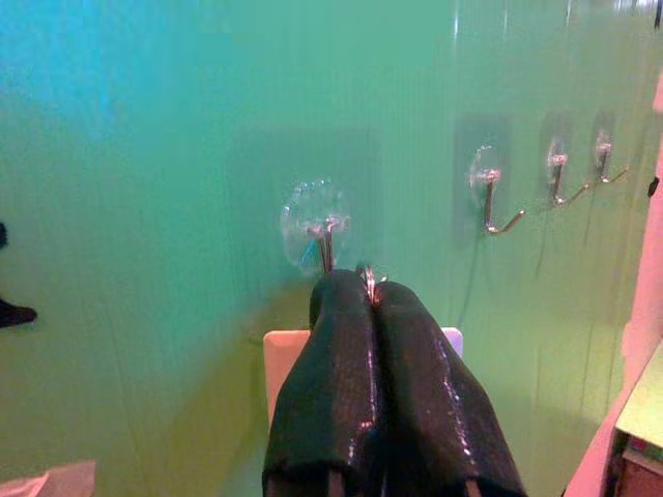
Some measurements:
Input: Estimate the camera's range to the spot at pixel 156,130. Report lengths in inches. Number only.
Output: 3.5
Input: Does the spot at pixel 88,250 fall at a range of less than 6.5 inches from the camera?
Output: yes
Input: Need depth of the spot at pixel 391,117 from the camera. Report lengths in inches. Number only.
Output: 5.4
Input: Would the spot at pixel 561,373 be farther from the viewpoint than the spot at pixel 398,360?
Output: yes
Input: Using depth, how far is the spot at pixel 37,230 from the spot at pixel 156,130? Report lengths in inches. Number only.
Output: 1.2
